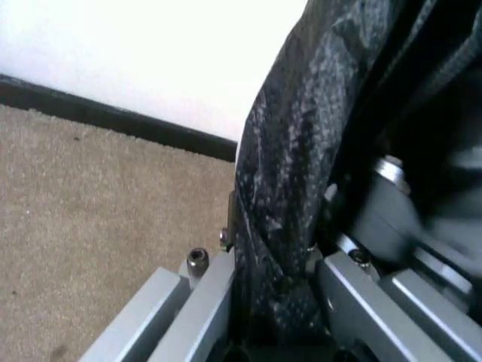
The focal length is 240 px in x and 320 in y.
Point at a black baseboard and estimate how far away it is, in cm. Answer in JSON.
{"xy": [20, 94], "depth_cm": 42.0}
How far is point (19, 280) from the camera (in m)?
0.353
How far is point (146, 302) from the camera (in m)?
0.071
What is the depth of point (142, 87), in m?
0.443
